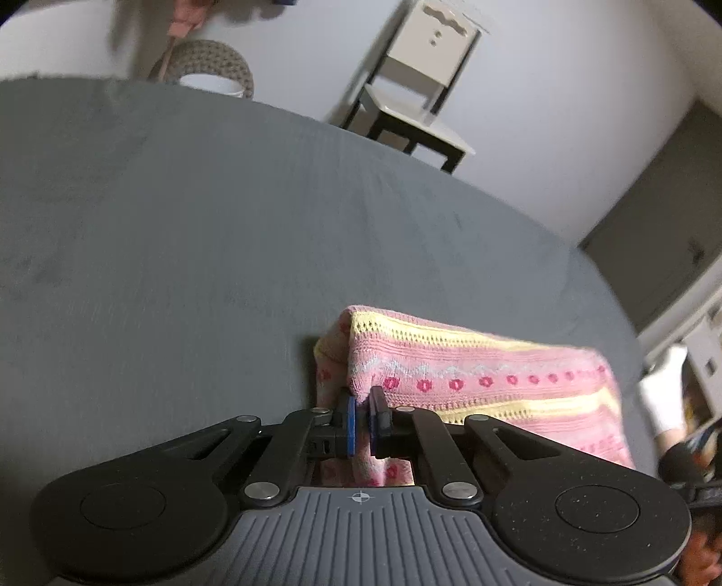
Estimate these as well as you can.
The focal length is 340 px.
<question>How much distance separates the camera from pixel column 274, row 65?
[1] 2359 millimetres
[2] 1154 millimetres</question>
<answer>2</answer>
<question>Give me the depth of pixel column 135, row 379.
[1] 20 millimetres
[2] 38 millimetres
[3] 126 millimetres
[4] 69 millimetres</question>
<answer>3</answer>
<question>How much further away from here is pixel column 294, row 84 than pixel column 183, row 141?
[1] 5093 millimetres
[2] 1728 millimetres
[3] 2967 millimetres
[4] 1007 millimetres</question>
<answer>4</answer>
